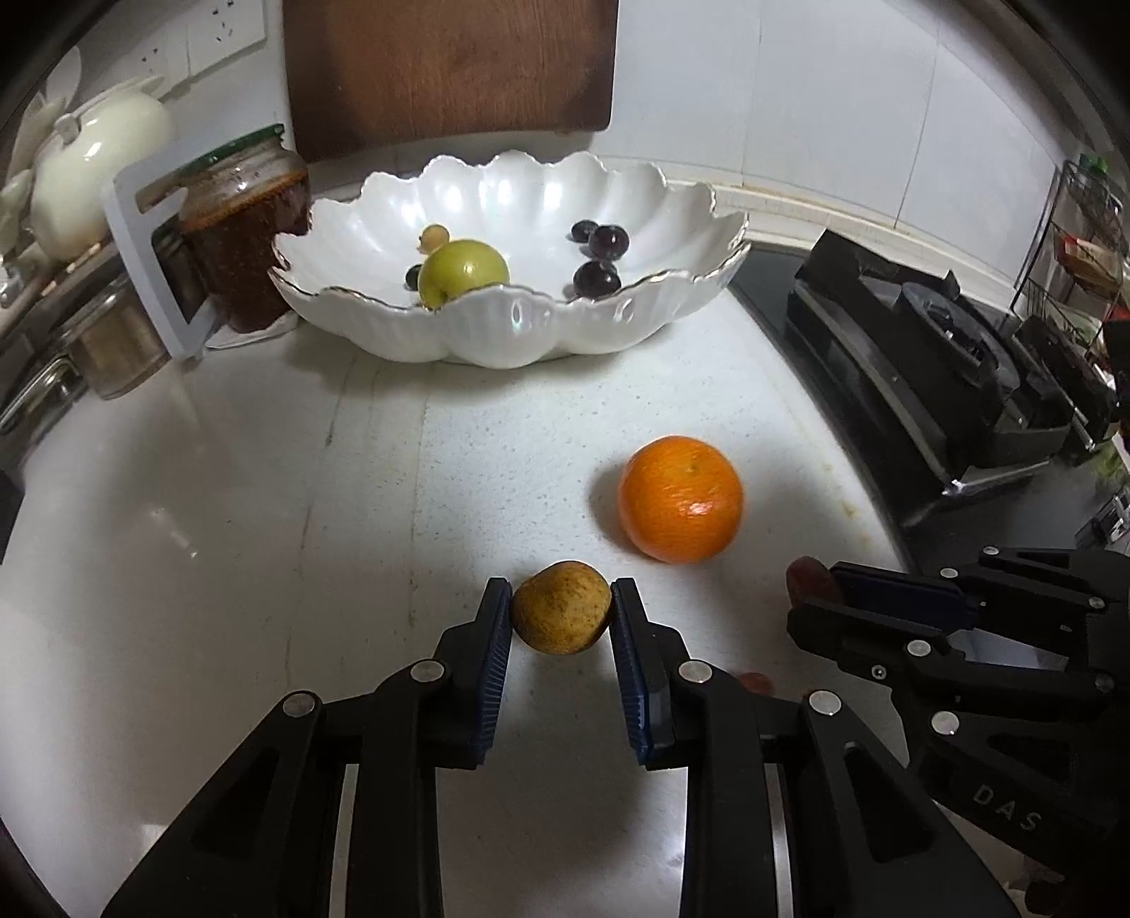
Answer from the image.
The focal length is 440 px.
the small tan fruit at <563, 606> observed depth: 11 centimeters
the green fruit at <460, 265> observed depth: 19 centimeters
distance from the small tan fruit at <563, 606> to the green fruit at <460, 265>: 17 centimeters
width of the small tan fruit at <563, 606>: 3 centimeters
